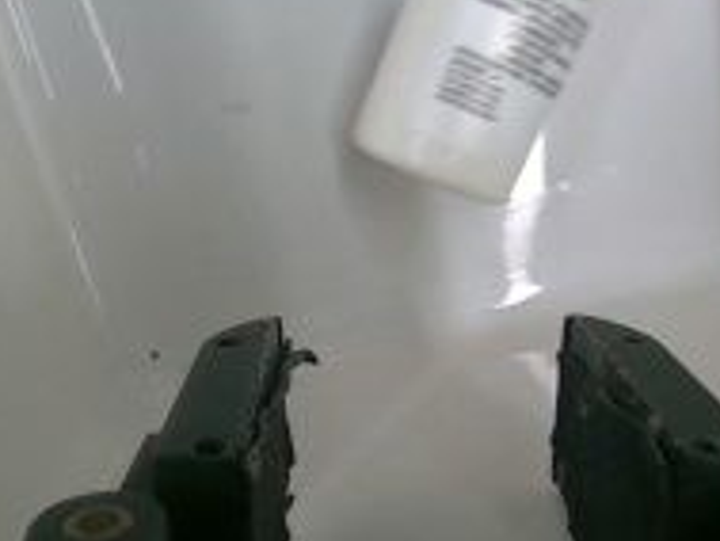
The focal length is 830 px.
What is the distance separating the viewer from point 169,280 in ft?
0.551

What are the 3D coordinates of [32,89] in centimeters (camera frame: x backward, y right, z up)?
(-15.9, -6.2, 3.4)

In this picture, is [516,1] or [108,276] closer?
[516,1]

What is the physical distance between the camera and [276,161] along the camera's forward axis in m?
0.164

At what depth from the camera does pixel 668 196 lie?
0.560 feet

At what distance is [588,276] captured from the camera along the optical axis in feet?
0.567

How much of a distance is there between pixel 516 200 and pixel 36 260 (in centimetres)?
9.6

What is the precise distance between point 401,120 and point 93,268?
0.070m

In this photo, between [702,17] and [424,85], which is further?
[702,17]

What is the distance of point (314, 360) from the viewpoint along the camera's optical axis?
0.170 m

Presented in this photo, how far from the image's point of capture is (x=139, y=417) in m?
0.173

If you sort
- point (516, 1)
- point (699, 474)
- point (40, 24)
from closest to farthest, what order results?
1. point (699, 474)
2. point (516, 1)
3. point (40, 24)

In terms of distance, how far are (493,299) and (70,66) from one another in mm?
94

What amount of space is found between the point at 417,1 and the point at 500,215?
0.047 meters

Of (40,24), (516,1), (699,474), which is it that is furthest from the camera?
(40,24)

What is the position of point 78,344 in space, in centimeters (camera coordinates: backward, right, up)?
(-16.7, -5.7, -1.5)

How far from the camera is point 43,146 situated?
0.161 meters

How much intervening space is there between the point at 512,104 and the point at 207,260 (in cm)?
6.8

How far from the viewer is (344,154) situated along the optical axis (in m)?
0.165

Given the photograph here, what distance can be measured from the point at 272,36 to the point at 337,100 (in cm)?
1.7

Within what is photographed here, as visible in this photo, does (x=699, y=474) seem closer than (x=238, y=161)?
Yes

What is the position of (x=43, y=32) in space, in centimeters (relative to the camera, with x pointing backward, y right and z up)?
(-15.7, -5.8, 4.4)

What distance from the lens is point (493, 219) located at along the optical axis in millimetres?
170
